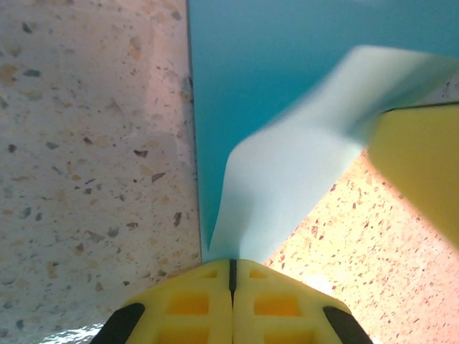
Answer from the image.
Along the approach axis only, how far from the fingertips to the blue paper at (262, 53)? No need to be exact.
Approximately 14 mm
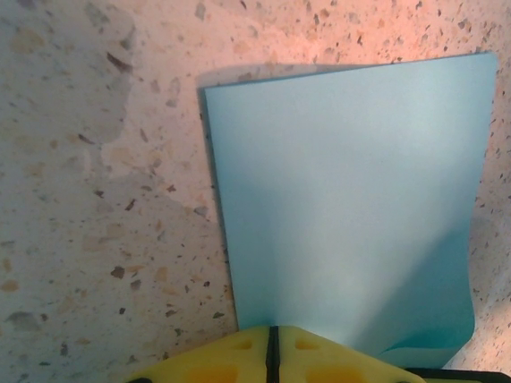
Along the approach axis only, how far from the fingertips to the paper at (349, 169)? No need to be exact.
Approximately 18 mm
